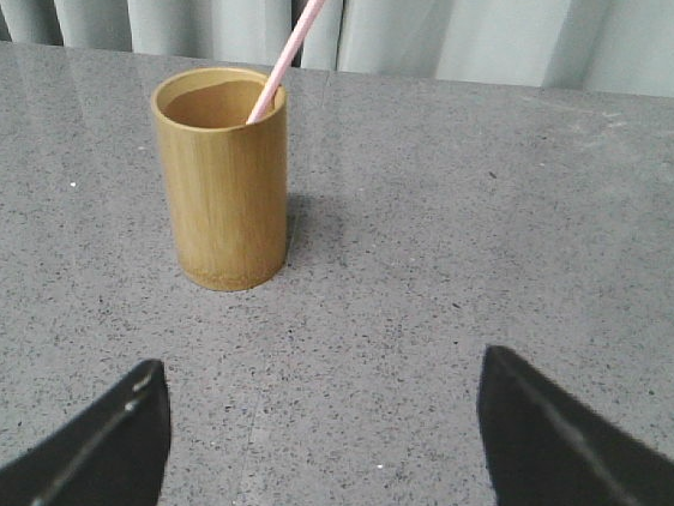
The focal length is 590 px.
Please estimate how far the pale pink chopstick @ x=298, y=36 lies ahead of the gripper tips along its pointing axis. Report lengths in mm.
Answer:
275
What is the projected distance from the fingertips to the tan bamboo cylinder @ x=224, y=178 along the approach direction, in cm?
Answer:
23.5
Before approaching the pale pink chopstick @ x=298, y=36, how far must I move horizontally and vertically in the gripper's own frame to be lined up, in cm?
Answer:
left by 1.8, up by 5.8
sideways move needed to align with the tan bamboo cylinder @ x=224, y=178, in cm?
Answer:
left by 6.0
